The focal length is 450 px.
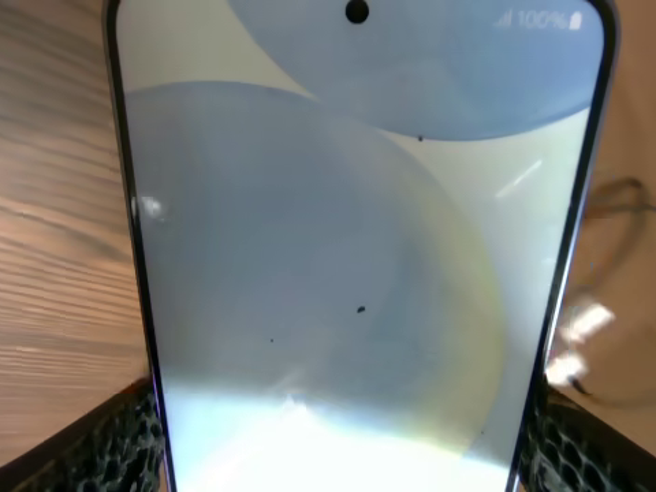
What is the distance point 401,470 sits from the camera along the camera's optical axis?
0.089m

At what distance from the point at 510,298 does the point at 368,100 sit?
41 millimetres

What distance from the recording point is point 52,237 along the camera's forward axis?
0.590ft

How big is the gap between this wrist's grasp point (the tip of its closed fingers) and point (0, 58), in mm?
136

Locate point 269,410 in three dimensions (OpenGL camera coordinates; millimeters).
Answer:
(-11, -32, -87)

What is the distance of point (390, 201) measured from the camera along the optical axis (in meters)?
0.071

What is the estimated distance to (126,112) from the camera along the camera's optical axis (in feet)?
0.224

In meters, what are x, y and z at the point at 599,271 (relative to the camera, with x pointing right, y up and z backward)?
(0.300, -0.028, -0.472)

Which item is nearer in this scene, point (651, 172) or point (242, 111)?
point (242, 111)

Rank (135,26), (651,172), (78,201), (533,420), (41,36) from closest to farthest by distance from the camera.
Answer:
(135,26) < (533,420) < (41,36) < (78,201) < (651,172)

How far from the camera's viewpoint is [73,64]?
13.9 cm

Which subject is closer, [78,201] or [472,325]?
[472,325]

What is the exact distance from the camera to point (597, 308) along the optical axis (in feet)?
1.638

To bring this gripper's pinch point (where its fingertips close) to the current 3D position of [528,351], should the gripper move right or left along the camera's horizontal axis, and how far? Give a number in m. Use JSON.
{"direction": "right", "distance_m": 0.032}

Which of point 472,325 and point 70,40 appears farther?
point 70,40

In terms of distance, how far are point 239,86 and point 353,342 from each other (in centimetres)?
4.7

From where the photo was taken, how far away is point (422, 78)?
0.064m

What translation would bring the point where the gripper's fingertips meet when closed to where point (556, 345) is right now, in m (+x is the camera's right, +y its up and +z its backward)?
(0.265, -0.083, -0.411)

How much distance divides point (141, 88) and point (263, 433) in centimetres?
6.6

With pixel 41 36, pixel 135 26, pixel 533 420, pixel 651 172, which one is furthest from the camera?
pixel 651 172

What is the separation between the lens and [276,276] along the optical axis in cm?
7.7

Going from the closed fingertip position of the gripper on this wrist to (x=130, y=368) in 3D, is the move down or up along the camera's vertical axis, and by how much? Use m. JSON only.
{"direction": "down", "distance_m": 0.037}

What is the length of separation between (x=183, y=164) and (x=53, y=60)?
0.099 metres

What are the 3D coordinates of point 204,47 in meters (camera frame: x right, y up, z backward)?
(-0.018, 0.028, -0.064)

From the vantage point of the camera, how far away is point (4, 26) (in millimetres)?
126

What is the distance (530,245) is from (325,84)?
0.136 feet

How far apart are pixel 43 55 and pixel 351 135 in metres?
0.117
